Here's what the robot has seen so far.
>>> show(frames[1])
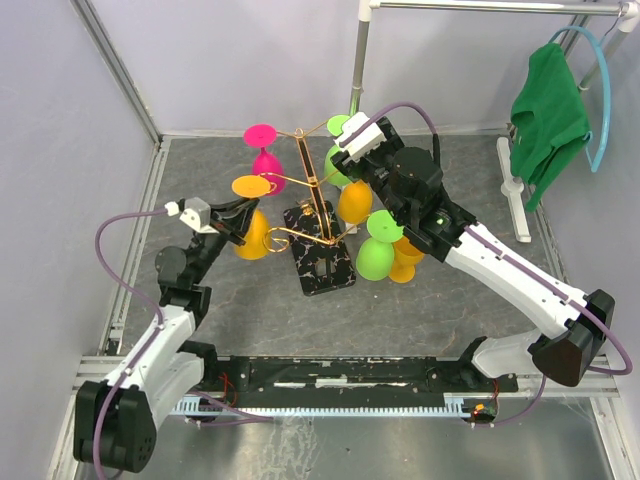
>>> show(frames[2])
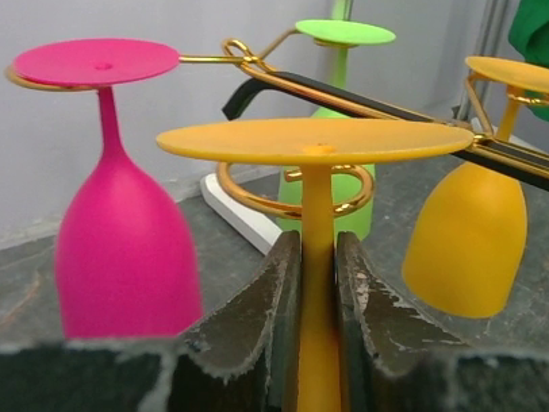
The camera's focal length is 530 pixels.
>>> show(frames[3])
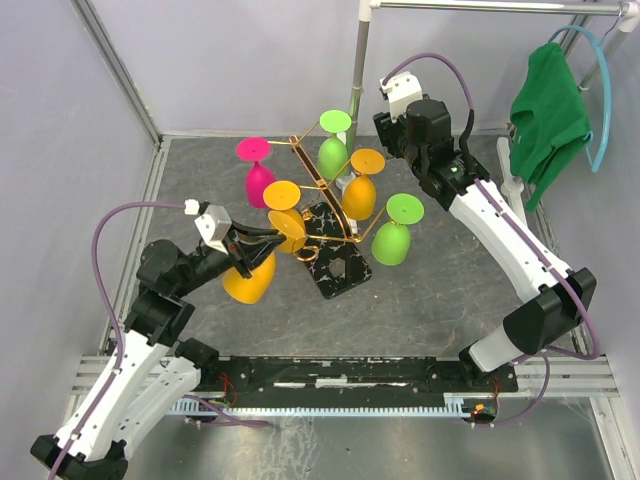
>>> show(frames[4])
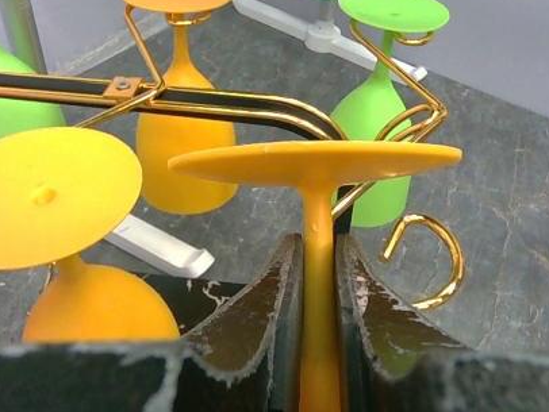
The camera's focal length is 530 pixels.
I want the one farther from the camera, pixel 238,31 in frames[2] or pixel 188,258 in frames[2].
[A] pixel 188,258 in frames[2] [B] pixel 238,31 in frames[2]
B
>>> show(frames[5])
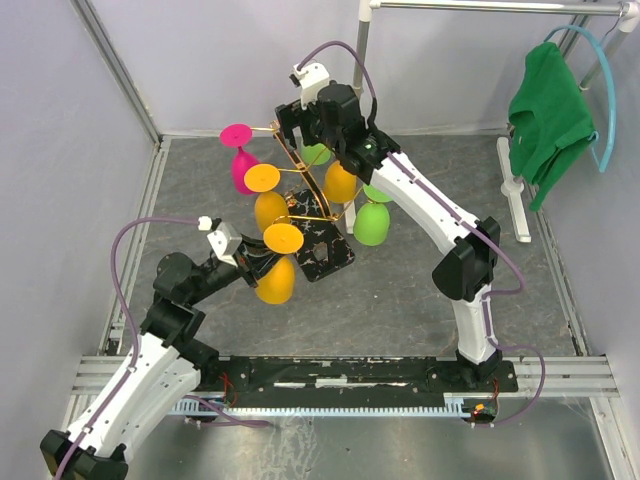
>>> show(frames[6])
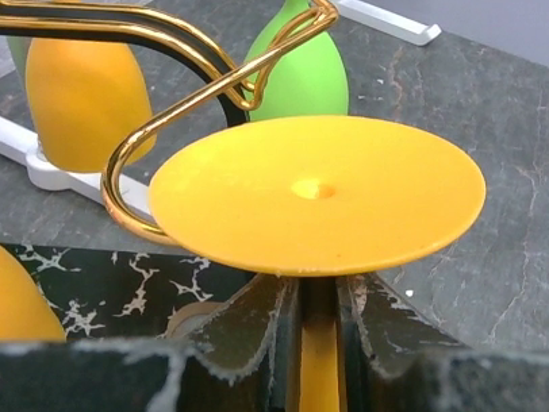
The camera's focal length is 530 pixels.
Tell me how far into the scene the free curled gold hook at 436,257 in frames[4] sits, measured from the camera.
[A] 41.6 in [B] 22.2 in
B
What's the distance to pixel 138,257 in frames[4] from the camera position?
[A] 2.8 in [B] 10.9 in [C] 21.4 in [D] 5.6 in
C
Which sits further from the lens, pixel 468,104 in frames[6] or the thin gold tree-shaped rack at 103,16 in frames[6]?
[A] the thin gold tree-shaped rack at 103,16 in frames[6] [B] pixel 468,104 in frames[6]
B
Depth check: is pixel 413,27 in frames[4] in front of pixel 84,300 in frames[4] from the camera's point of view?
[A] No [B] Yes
A
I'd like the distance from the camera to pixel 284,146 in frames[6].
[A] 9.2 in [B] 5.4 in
B
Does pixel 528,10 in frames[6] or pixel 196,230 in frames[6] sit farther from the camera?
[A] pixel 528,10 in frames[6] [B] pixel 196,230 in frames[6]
A
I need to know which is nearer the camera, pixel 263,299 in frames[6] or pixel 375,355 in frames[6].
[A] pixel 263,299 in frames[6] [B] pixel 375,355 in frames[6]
B
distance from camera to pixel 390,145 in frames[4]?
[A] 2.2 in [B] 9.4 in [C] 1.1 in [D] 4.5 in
D
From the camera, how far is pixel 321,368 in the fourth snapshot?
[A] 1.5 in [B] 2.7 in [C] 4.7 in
C
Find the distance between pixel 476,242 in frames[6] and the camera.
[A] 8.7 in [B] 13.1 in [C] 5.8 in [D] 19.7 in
D
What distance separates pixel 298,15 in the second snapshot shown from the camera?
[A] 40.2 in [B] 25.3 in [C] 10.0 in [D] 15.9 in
B
